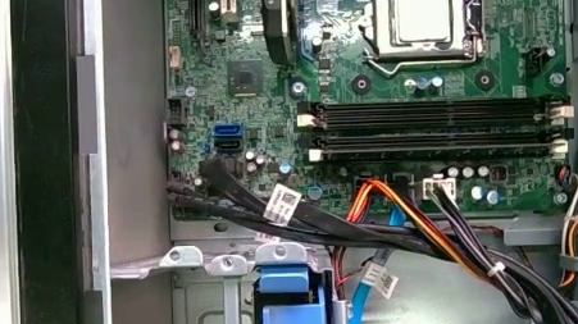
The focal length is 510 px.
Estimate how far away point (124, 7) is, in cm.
24.8
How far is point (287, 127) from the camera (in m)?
0.312
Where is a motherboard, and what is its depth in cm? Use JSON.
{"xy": [346, 51], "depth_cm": 31.1}
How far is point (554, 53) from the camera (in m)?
0.297
